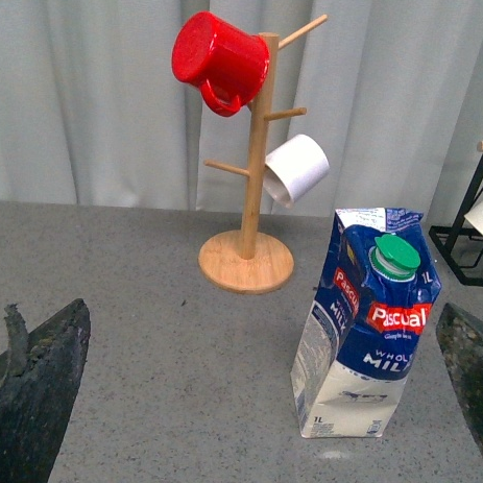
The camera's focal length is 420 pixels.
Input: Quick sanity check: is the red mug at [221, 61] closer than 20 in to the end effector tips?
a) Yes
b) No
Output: a) Yes
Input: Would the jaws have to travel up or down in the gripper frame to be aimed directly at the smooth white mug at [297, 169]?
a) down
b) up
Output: a) down
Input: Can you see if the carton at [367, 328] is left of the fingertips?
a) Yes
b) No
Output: b) No
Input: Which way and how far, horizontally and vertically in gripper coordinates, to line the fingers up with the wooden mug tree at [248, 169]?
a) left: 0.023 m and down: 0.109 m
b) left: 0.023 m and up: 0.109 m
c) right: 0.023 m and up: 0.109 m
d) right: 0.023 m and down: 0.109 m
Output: d) right: 0.023 m and down: 0.109 m
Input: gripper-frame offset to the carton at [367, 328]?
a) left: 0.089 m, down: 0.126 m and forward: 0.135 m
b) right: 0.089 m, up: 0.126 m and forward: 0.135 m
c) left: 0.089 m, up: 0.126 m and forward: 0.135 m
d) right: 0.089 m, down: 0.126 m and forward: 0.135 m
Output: d) right: 0.089 m, down: 0.126 m and forward: 0.135 m
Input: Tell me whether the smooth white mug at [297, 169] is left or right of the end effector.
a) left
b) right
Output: b) right
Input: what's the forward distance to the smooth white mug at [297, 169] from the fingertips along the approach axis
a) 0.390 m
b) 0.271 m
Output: a) 0.390 m
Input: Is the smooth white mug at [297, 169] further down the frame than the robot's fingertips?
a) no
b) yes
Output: a) no
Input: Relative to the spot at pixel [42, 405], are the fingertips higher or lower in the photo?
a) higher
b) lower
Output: a) higher
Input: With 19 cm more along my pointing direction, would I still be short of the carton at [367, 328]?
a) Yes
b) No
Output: b) No
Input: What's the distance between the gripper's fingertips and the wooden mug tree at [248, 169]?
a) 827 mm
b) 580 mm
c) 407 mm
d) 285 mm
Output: c) 407 mm
